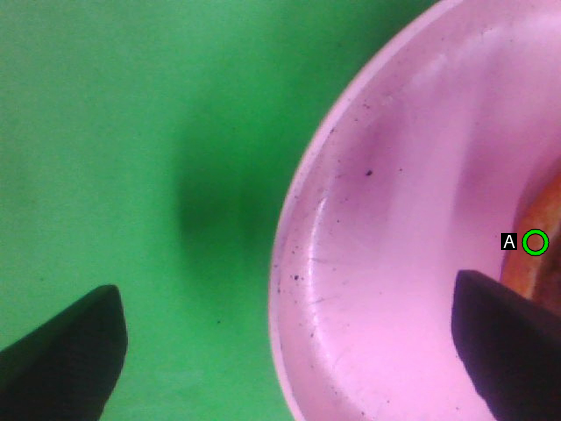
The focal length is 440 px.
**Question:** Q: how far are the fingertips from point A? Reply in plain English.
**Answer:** That's about 3.7 inches.

